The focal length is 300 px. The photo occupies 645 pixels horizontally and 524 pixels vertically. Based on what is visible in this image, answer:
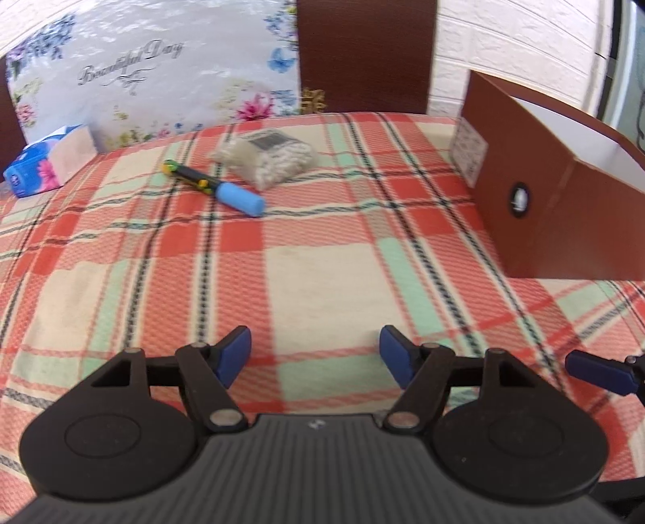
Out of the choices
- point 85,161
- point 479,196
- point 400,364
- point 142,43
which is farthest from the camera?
point 85,161

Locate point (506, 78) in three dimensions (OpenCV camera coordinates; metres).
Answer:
(0.368, -0.350, 0.406)

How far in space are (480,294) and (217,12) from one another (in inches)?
17.23

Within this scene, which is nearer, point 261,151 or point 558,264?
point 558,264

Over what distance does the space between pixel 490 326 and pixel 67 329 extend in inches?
11.47

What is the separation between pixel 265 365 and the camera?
0.497 feet

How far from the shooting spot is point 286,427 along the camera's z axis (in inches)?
2.31

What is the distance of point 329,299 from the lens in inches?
7.19

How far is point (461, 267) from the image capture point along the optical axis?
20.1 centimetres

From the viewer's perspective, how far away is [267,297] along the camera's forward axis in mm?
183

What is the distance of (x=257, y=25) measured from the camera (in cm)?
30.3

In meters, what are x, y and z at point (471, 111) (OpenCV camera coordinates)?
(0.155, -0.148, 0.240)

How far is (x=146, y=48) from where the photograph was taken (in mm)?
287

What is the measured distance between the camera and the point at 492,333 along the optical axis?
162 millimetres

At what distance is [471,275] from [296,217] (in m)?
0.14

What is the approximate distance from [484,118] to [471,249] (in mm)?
124

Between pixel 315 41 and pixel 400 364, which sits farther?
pixel 315 41

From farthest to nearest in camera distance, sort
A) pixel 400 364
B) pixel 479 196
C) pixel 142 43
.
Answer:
pixel 142 43
pixel 479 196
pixel 400 364

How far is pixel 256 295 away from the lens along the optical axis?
0.18 meters

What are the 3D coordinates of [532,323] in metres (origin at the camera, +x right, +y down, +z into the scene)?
(0.152, 0.043, 0.165)

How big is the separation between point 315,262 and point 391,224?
0.07 m

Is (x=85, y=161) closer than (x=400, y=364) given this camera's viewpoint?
No

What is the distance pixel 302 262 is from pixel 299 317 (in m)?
0.04
